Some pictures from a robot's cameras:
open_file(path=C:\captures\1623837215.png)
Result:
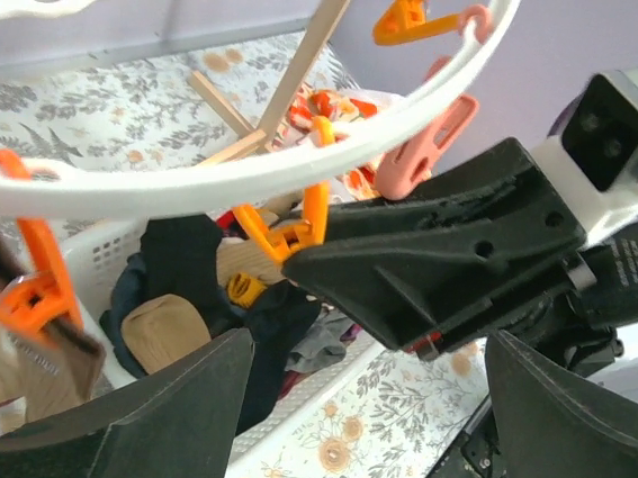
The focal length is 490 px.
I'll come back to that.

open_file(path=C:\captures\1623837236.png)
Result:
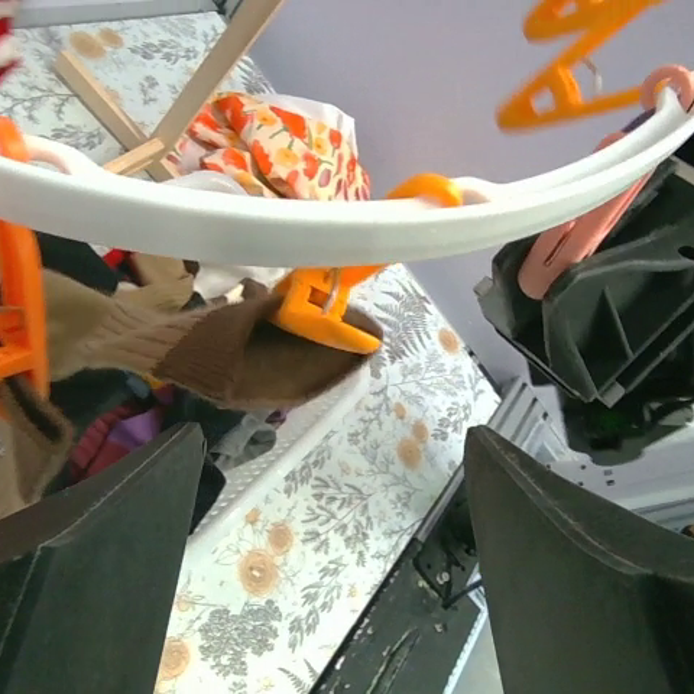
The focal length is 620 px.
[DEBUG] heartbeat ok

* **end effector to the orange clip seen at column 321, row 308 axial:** 3 cm.
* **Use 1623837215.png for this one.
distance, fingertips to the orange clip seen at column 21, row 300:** 10 cm.
